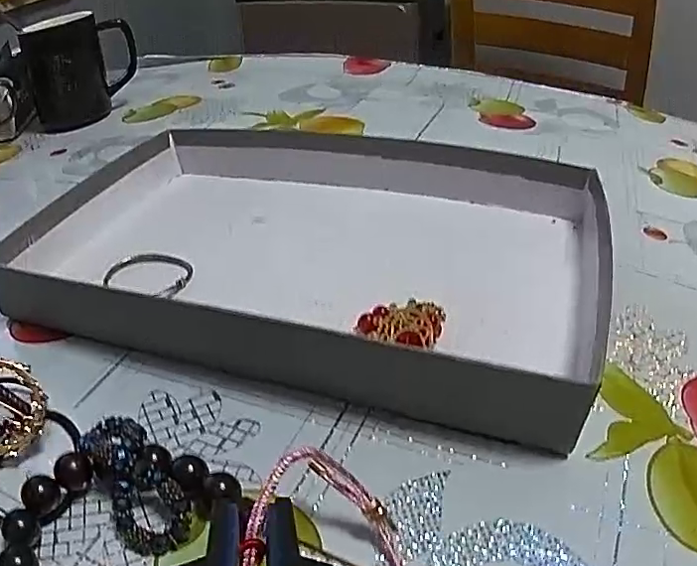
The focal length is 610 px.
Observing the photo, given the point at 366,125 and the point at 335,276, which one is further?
the point at 366,125

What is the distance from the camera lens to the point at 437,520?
0.191 m

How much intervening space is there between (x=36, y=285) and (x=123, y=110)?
15.77 inches

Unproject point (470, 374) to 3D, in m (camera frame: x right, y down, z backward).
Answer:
(0.042, 0.030, -0.205)

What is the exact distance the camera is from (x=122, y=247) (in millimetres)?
347

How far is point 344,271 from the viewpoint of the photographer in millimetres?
315

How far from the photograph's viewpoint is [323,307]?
0.290 meters

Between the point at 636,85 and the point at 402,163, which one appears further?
the point at 636,85

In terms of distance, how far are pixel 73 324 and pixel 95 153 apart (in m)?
0.284

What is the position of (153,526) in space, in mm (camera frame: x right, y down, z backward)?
(-65, 82, -187)

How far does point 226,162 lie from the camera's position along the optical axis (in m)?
0.418

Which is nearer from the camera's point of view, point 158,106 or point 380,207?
point 380,207

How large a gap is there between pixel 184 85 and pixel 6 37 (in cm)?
67.5

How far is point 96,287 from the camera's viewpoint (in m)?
0.247

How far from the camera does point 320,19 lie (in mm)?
1162

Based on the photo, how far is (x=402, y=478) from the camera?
207 millimetres

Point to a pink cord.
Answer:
(334, 492)

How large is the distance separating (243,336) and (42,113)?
0.467 meters
